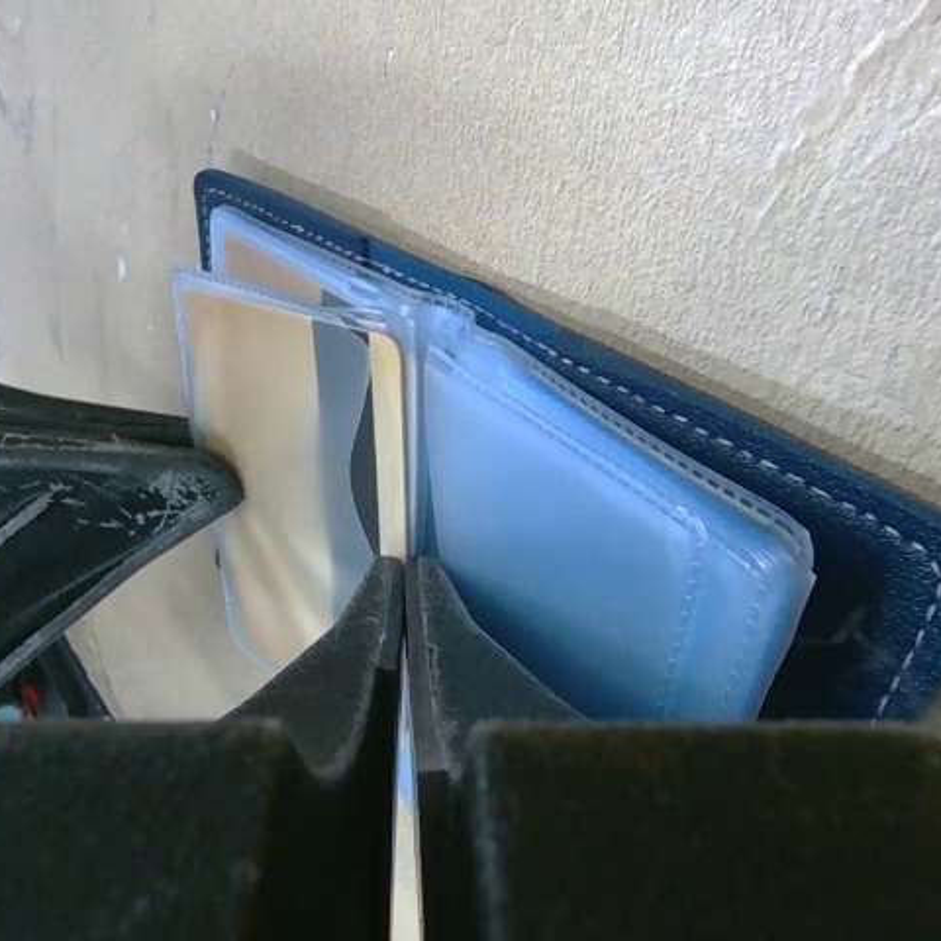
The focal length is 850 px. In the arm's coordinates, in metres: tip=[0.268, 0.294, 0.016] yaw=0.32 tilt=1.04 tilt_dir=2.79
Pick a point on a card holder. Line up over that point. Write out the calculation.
Card holder: pixel (908, 579)
Where the gripper would land: (438, 561)
Error right in the image ≈ 0.078 m
Error up in the image ≈ 0.027 m (measured in the arm's xy plane; from this camera angle, the point appears below the landing spot)
Image right, in the arm's axes = (cos(yaw), sin(yaw)) = (cos(0.32), sin(0.32)) = (0.949, 0.315)
Image up, in the arm's axes = (-sin(yaw), cos(yaw)) = (-0.315, 0.949)
Move = error right × image right + error up × image up = 0.078 × (0.949, 0.315) + 0.027 × (-0.315, 0.949) = (0.066, 0.050) m
New position = tip + move = (0.268, 0.294) + (0.066, 0.050) = (0.334, 0.344) m
Distance to move = √(0.066² + 0.050²) = 0.083 m
Already lined up (within 0.02 m)? 0.083 ≥ 0.02, so no
